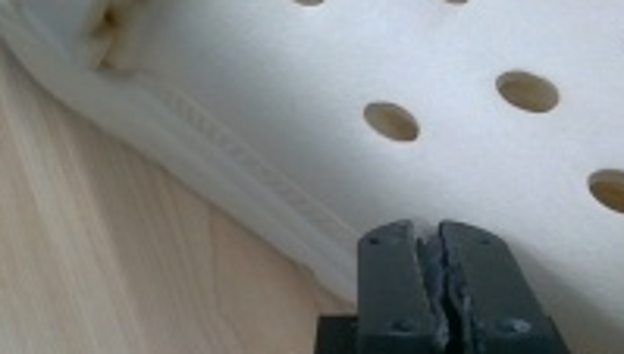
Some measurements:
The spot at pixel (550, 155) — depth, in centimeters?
10.5 centimeters

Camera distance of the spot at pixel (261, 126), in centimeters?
14.0 centimeters

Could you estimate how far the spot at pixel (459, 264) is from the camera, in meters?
0.091 meters

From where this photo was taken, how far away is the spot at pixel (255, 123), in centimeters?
14.3 centimeters

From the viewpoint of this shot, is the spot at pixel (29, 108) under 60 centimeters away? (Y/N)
Y

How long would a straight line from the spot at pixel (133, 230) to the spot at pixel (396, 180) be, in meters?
0.105 meters

